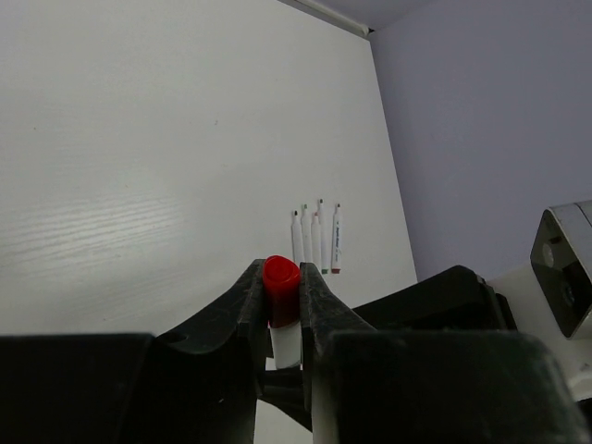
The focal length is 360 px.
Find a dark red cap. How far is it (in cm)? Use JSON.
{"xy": [280, 272], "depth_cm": 12.5}
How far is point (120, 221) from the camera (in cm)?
32.2
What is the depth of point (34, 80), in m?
0.285
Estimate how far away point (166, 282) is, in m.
0.348
